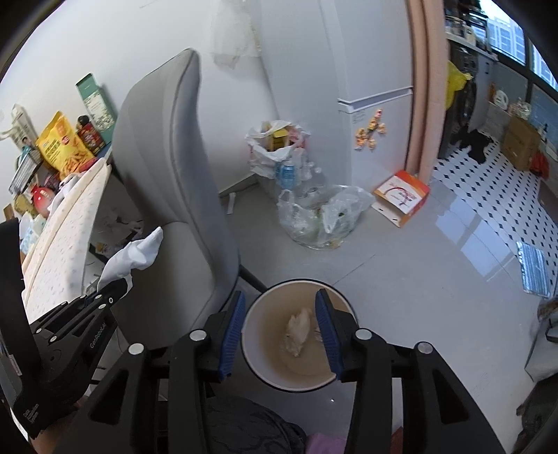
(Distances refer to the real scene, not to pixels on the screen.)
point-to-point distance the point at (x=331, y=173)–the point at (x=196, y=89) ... 773 millimeters
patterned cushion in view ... no
